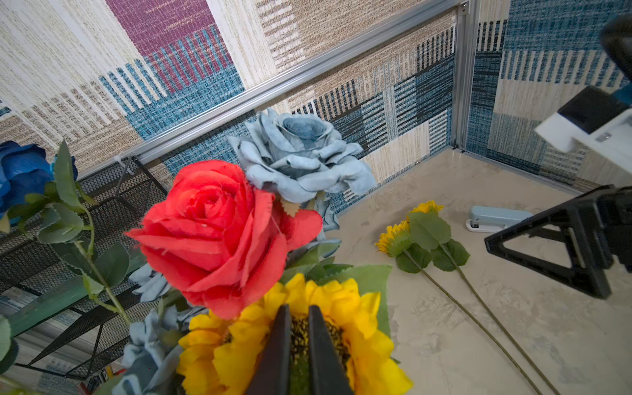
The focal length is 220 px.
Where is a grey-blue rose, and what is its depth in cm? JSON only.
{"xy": [295, 155], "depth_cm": 11.9}
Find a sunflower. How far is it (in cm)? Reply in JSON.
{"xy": [367, 350], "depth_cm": 8.8}
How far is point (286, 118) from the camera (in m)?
0.137
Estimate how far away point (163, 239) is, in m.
0.098
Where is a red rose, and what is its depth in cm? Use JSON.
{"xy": [218, 236], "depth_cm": 9.7}
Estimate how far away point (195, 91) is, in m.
0.416
